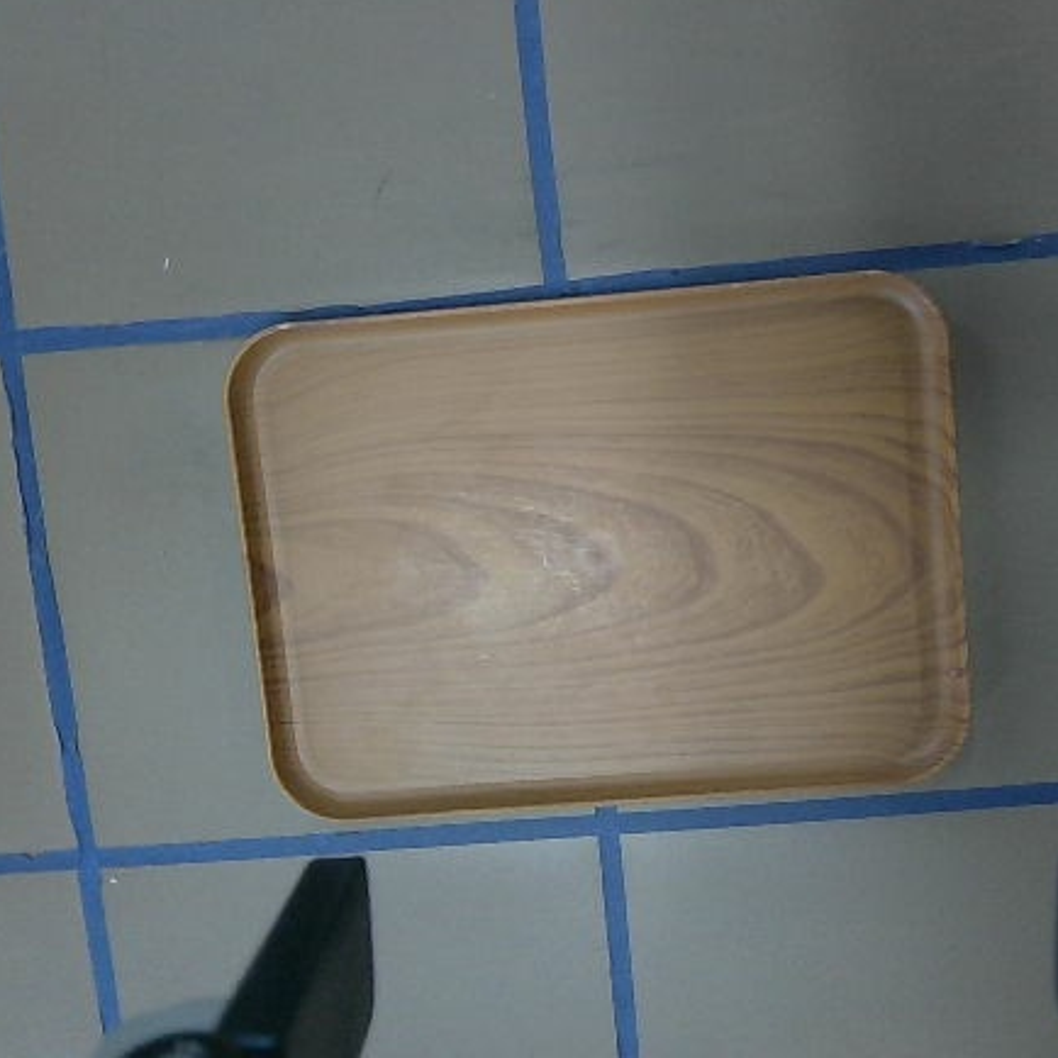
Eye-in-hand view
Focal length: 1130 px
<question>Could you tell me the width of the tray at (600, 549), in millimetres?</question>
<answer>The width of the tray at (600, 549) is 311 mm.</answer>
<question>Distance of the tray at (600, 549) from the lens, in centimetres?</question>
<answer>The tray at (600, 549) appears at a camera distance of 49.8 cm.</answer>
